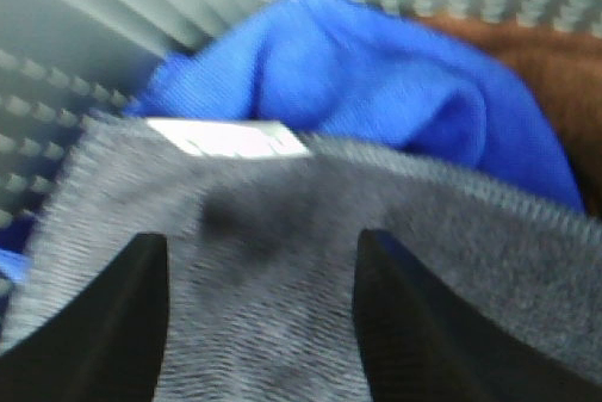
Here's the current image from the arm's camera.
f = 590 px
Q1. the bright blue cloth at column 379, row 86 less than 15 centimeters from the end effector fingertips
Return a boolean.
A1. True

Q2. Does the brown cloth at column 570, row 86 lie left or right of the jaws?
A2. Right

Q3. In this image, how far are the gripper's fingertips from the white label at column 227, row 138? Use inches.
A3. About 1.6 inches

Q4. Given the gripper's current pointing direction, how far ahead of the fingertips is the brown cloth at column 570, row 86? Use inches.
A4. About 2.3 inches

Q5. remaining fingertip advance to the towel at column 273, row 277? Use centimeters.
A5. About 2.3 centimeters

